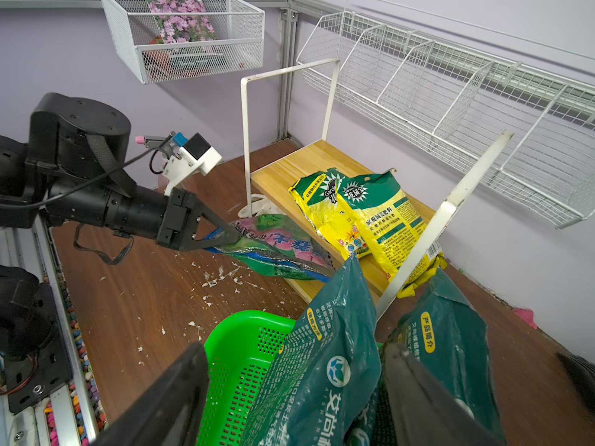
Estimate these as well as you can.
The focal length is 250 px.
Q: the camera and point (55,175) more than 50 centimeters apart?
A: nope
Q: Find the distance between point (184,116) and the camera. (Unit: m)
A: about 0.663 meters
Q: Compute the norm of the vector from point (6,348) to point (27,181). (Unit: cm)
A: about 29.5 centimeters
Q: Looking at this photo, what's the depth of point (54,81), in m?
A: about 0.463 meters
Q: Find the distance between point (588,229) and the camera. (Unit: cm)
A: about 45.2 centimeters
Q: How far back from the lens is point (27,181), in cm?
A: about 22.8 centimeters
